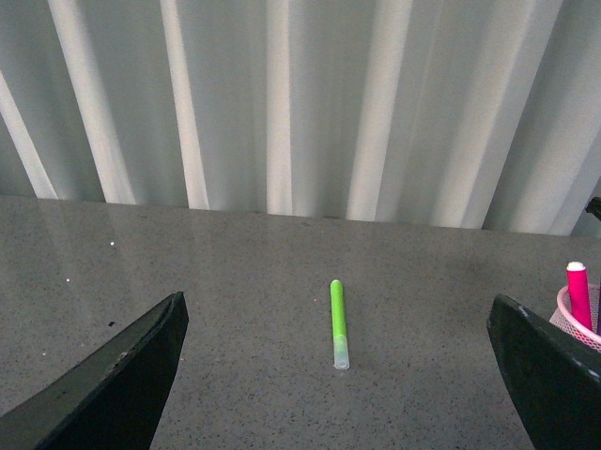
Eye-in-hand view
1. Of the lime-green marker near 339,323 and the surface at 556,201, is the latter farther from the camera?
Yes.
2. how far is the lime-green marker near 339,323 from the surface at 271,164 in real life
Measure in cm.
31 centimeters.
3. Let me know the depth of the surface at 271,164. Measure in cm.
64 centimeters.
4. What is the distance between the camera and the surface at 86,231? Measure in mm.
615 millimeters.
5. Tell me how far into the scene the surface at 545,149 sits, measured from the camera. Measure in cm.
60 centimeters.
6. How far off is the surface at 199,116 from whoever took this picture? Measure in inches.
23 inches.
